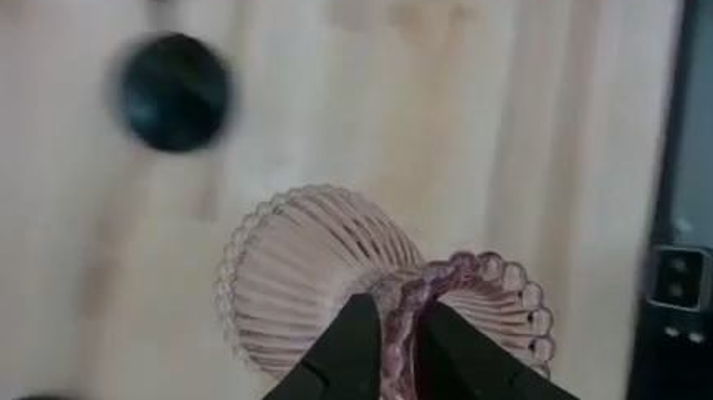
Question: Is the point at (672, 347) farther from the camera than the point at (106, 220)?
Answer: yes

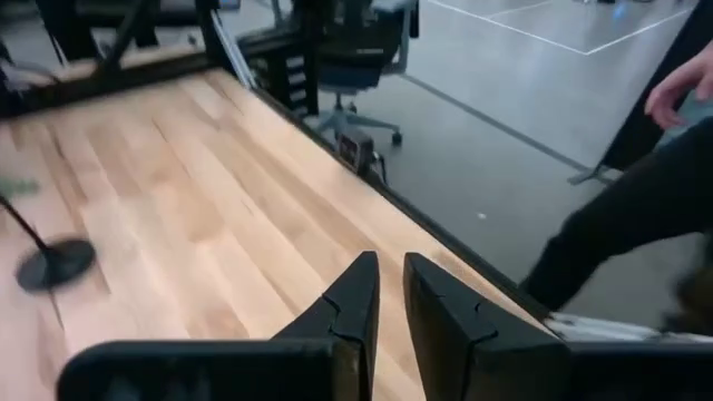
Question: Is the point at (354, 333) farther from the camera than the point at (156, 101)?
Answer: no

